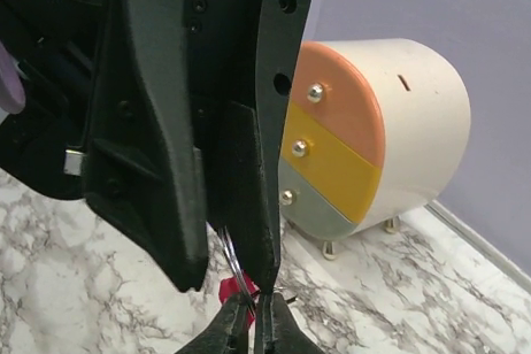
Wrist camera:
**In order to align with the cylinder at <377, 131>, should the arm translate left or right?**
right

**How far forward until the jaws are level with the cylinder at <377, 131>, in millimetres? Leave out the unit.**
308

